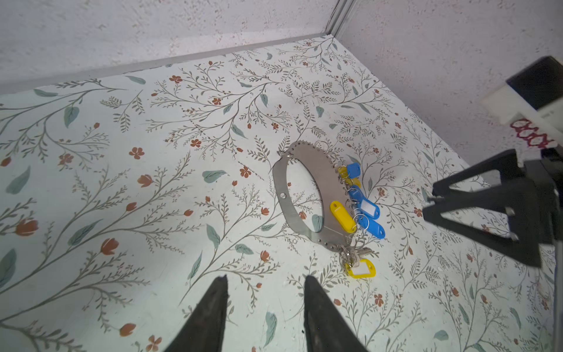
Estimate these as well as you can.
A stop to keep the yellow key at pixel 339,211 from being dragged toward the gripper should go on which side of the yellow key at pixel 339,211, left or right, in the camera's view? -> left
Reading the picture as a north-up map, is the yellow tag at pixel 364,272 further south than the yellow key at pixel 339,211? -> yes
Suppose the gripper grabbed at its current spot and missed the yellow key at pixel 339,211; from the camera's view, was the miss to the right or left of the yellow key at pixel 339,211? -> left
